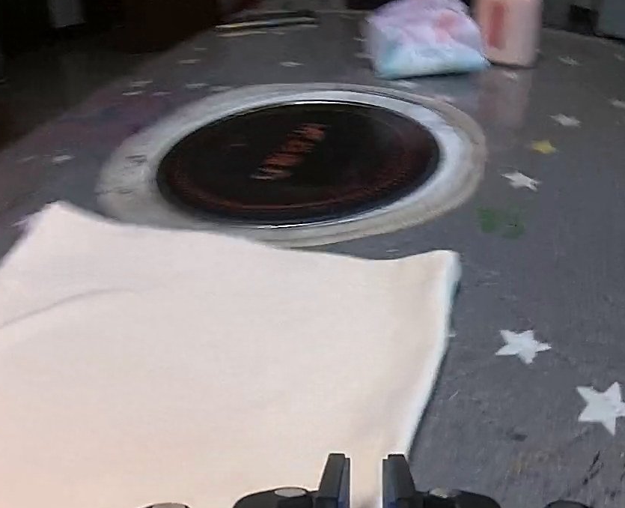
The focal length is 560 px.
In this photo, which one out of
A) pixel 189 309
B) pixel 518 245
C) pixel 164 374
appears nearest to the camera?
pixel 164 374

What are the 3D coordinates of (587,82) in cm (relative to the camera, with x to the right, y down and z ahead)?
(33.0, -22.1, 60.1)

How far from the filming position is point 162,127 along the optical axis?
53.0 cm

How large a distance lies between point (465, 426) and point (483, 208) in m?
0.184

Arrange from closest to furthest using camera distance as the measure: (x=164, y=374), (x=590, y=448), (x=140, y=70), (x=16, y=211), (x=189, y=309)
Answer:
(x=590, y=448), (x=164, y=374), (x=189, y=309), (x=16, y=211), (x=140, y=70)

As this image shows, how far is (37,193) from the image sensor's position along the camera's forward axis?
441mm

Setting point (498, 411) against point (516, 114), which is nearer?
point (498, 411)

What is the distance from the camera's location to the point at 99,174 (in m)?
0.454

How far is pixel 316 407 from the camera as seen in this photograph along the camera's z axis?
0.228 metres

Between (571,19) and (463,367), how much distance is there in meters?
4.592

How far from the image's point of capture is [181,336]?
0.270 metres

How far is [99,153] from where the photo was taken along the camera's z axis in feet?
1.622

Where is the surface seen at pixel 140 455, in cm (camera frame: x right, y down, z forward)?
(-7.4, 8.2, 21.4)

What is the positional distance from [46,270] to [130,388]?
130 millimetres

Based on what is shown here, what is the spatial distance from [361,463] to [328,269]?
12.3 centimetres

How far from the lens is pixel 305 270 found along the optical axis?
302 millimetres

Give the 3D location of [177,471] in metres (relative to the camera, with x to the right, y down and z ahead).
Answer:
(-0.056, 0.085, 0.206)

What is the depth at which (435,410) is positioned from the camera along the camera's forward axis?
0.228m

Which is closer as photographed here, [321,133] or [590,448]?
[590,448]

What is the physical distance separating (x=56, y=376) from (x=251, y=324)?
0.104 m

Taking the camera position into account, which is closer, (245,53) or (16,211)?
(16,211)

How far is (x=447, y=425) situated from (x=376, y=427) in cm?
3.3

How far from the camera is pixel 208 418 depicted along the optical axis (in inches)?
8.97
